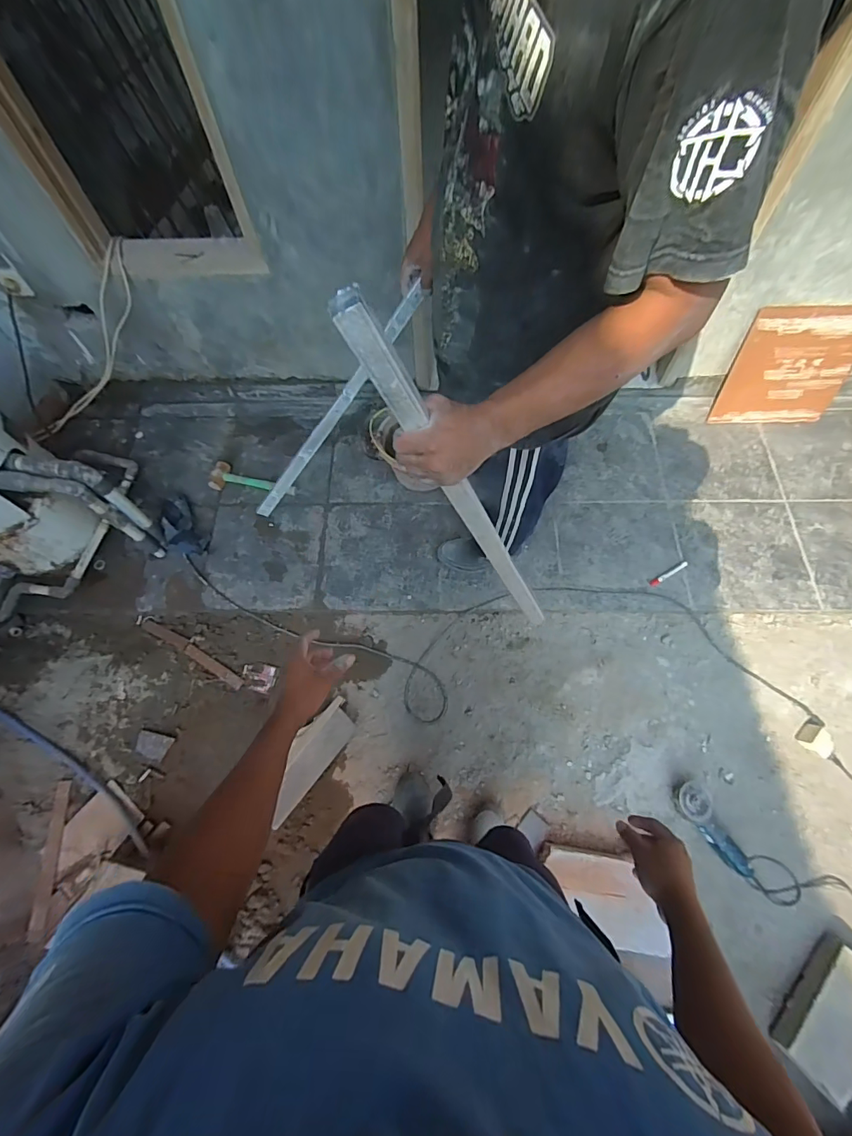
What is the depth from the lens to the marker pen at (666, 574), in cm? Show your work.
Opposite edges: (649, 586), (687, 562)
Real size parallel to the image plane ~ 14.6 cm
Size in the image = sqrt((687 - 649)**2 + (586 - 562)**2) = 45 px
Focal length ~ 460 px
Distance = focal length * real size / size in the image = 460 * 14.6 / 45 = 149.2 cm
